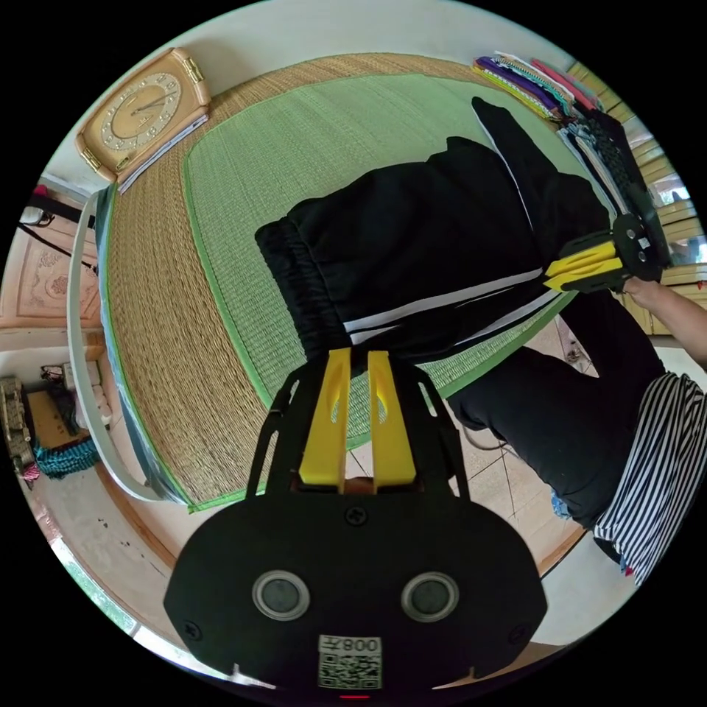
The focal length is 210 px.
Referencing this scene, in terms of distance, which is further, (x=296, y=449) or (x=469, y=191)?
(x=469, y=191)

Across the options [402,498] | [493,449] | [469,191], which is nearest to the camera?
[402,498]

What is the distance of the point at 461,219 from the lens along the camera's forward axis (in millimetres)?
188

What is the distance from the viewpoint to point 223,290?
20.5 centimetres

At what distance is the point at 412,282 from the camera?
188mm

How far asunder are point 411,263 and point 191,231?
296 millimetres

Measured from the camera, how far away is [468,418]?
1.015 ft

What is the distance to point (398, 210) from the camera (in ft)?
0.595

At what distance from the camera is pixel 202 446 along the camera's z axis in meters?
0.214

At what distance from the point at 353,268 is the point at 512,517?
5.472 ft

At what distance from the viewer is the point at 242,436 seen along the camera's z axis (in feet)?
0.704

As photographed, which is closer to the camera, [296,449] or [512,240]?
[296,449]

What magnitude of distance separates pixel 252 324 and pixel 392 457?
20.2cm

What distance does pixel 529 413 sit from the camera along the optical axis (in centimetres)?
18.8

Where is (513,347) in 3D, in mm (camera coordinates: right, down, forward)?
(187, -16, 208)

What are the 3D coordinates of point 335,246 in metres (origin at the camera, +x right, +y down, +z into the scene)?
(-0.022, -0.110, 0.182)

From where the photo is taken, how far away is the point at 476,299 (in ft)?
0.623

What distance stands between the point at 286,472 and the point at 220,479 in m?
0.256

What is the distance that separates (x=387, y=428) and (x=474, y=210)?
0.878ft

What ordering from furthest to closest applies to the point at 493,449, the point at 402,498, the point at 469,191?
the point at 493,449 → the point at 469,191 → the point at 402,498

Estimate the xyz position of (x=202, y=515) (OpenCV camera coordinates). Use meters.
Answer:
(-0.255, 0.254, 0.219)

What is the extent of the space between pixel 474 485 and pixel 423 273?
109.9 cm

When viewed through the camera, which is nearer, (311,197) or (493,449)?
(311,197)
